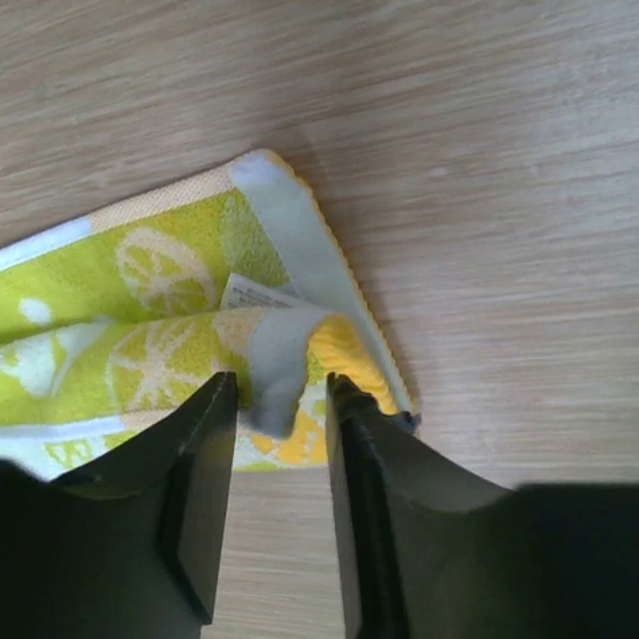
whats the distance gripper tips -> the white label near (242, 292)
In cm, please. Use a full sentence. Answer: The white label near (242, 292) lies roughly 3.0 cm from the fingertips.
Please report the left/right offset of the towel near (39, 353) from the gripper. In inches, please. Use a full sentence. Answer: Seen from the wrist camera, the towel near (39, 353) is offset from the fingertips by 3.6 in to the left.
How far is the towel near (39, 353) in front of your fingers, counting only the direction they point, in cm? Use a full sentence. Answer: Projected onto the approach axis, the distance from the fingertips to the towel near (39, 353) comes to 3.4 cm.
